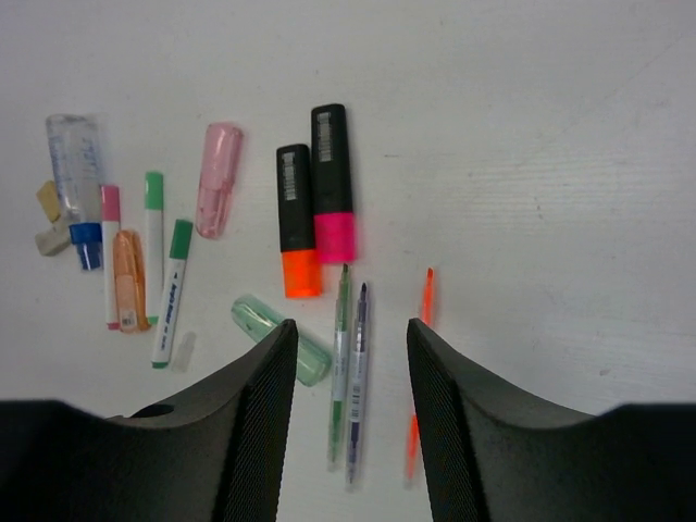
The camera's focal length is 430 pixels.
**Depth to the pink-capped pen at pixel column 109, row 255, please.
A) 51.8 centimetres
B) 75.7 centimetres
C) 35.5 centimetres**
C

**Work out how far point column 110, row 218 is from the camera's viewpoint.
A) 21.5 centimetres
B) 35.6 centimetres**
B

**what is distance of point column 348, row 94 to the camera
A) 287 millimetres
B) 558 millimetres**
A

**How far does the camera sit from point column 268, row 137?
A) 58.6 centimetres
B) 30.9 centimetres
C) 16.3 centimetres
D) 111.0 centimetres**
B

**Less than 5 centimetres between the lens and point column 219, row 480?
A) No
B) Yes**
A

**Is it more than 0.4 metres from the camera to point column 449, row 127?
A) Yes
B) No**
B

